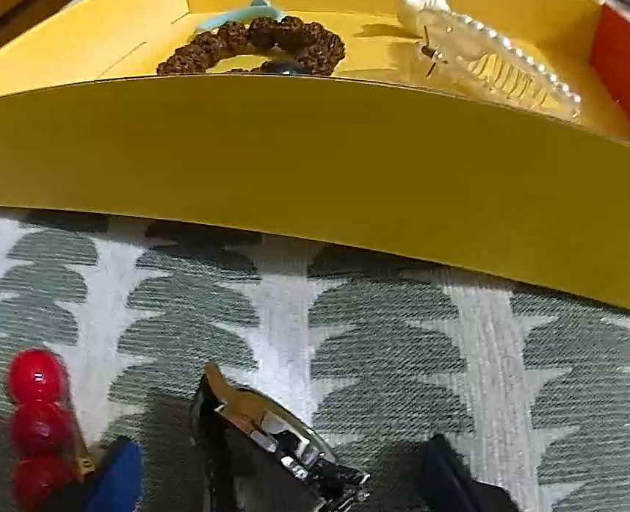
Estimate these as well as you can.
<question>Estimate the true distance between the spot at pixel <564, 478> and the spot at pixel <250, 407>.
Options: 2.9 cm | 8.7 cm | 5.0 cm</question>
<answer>8.7 cm</answer>
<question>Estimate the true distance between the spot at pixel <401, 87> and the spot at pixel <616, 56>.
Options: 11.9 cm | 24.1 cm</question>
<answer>24.1 cm</answer>
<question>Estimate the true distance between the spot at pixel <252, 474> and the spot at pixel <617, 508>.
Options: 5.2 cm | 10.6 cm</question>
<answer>10.6 cm</answer>
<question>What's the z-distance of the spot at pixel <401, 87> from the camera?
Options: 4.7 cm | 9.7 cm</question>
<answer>9.7 cm</answer>
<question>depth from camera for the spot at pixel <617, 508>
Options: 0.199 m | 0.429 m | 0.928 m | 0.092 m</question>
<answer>0.092 m</answer>
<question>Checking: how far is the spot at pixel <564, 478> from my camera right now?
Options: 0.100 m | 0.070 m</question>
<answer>0.100 m</answer>
